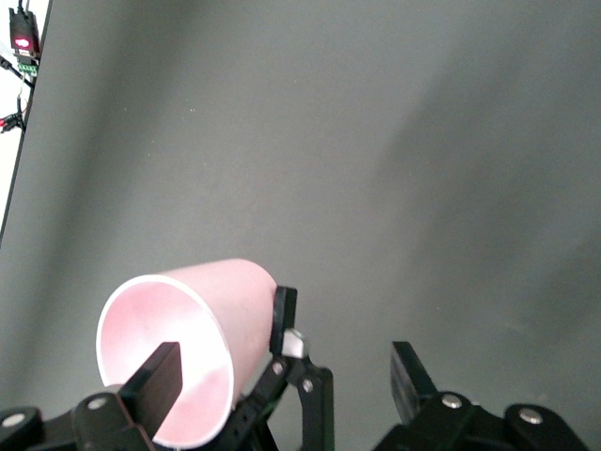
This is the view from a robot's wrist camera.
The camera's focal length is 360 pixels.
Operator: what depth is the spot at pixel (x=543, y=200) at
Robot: 51.2cm
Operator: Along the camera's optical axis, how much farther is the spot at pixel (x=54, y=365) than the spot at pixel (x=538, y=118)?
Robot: 26.4cm
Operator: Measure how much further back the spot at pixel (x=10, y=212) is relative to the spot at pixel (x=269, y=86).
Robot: 12.7cm
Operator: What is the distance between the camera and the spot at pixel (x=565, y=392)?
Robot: 59.6cm
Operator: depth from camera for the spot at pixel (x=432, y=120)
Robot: 50.3cm
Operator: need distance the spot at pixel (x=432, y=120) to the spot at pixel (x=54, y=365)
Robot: 85.6cm
